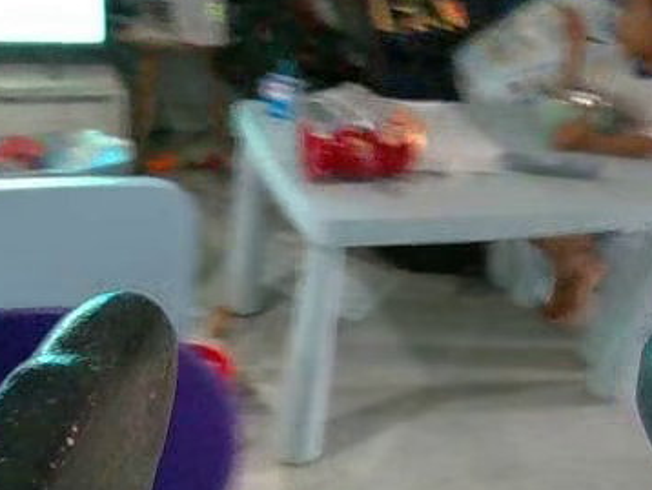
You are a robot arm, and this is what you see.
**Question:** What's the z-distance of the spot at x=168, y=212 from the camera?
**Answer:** 0.673 m.

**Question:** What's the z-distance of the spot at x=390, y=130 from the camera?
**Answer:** 1.099 m.

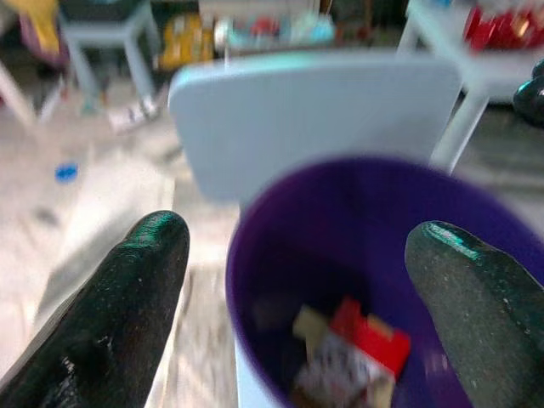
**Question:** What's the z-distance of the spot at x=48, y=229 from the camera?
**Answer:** 1.009 m.

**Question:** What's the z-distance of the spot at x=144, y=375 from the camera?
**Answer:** 0.071 m.

